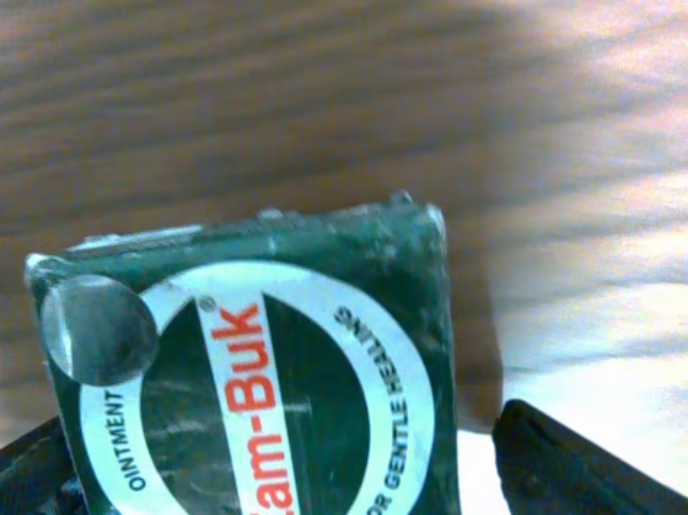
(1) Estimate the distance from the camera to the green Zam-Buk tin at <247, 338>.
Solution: 6.6 cm
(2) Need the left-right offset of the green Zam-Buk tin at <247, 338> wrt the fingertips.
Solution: left: 0.6 cm
